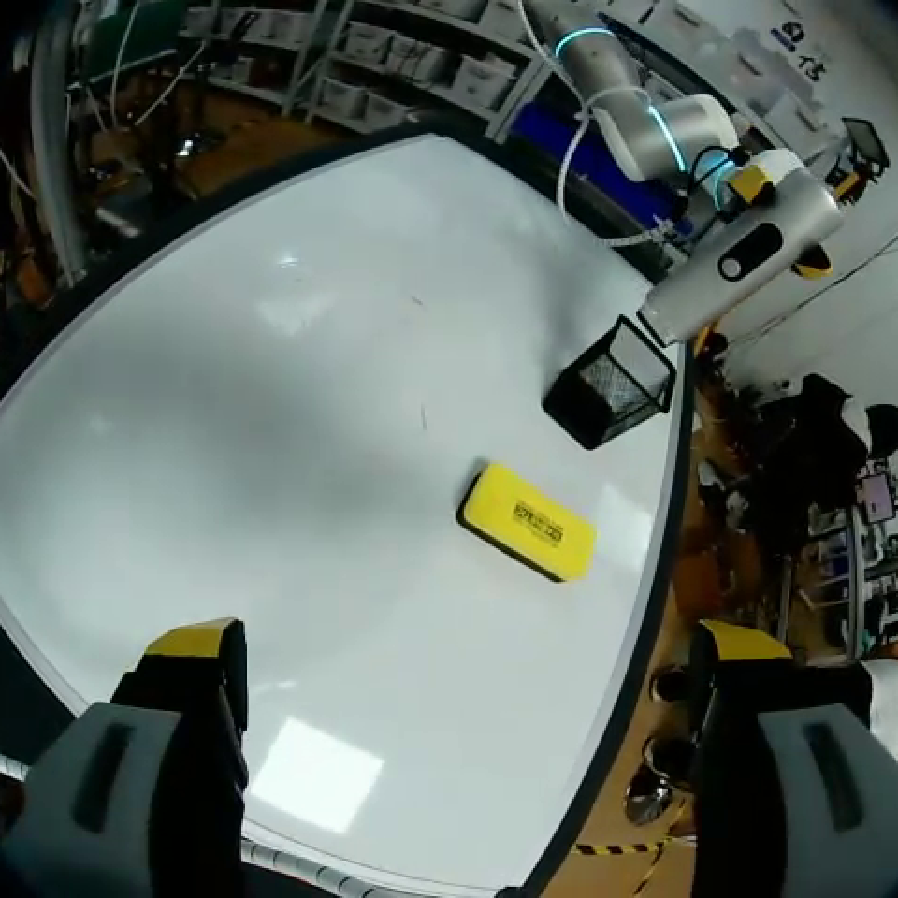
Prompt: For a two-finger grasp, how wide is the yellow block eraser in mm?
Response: 53 mm

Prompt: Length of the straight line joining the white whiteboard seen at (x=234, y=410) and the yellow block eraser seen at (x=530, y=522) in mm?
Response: 233 mm

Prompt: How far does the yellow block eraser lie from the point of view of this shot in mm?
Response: 289 mm

